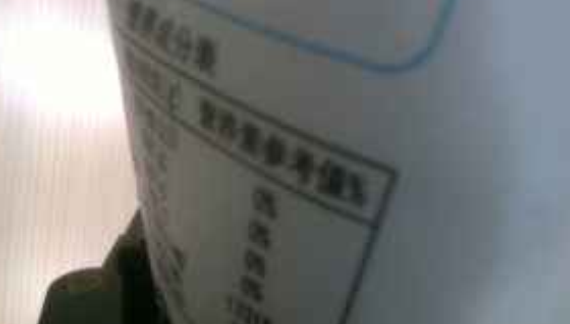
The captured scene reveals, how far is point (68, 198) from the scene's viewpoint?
264 millimetres

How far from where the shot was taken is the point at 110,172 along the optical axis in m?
0.33

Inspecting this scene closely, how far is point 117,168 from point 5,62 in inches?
6.57

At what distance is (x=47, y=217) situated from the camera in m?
0.24

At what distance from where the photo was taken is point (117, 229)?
36.4 cm

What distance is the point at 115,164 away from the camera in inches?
13.19

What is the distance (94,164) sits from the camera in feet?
0.97

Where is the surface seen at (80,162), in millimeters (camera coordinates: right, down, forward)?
(-132, 0, 274)

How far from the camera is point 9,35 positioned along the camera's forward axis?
185 mm

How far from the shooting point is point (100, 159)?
0.31 metres

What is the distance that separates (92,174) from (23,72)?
0.364 ft

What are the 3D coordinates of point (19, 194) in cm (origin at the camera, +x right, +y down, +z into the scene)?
(-13.4, 1.6, 20.9)

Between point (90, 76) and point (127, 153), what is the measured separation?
0.333ft

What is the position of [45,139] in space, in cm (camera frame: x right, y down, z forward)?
(-12.9, -1.2, 22.7)

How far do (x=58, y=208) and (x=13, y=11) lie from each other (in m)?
0.12

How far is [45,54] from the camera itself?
21.6 centimetres

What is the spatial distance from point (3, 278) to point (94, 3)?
0.549 feet
